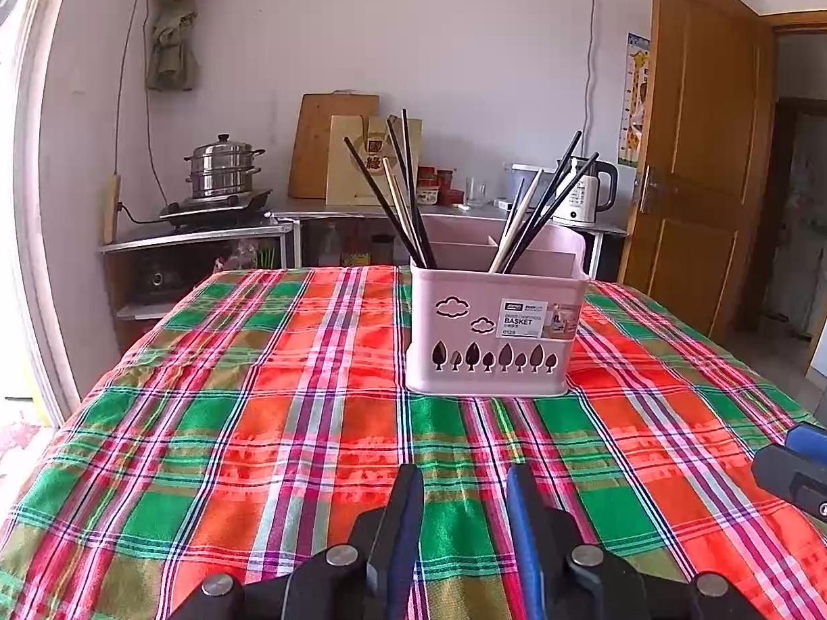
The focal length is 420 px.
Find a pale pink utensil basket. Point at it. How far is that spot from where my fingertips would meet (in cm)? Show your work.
Where the fingertips would meet: at (467, 477), depth ≈ 13.1 cm
Pale pink utensil basket: at (501, 332), depth ≈ 33.9 cm
Ahead = object depth − fingertip depth = 33.9 − 13.1 = 20.8 cm
Right of the fingertips ≈ 2.7 cm
Down from the fingertips ≈ -6.4 cm
Straight-line distance = √(ahead² + right² + down²) = √(20.8² + 2.7² + (-6.4)²) = 21.9 cm
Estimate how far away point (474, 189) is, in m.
1.50
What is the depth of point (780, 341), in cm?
276.6
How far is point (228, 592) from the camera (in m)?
0.06
